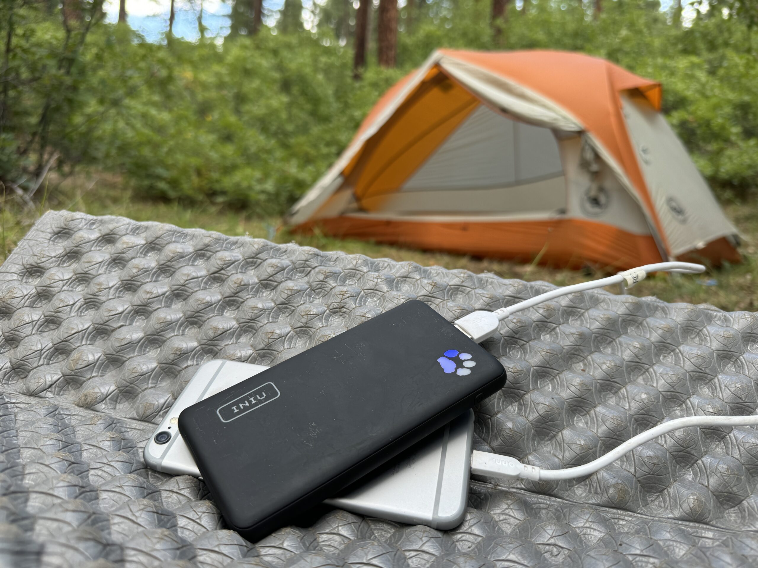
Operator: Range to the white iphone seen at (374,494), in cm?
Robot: That's 26.1 centimeters.
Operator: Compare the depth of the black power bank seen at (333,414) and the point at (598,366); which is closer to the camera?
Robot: The black power bank seen at (333,414) is the nearer one.
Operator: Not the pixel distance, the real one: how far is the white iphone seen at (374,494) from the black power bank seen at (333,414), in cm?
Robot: Roughly 3.5 centimeters.
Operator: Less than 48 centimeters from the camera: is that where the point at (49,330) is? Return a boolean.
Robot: true
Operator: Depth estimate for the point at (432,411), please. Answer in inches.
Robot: Somewhere near 10.5 inches.
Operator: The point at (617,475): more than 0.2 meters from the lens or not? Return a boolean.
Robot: true
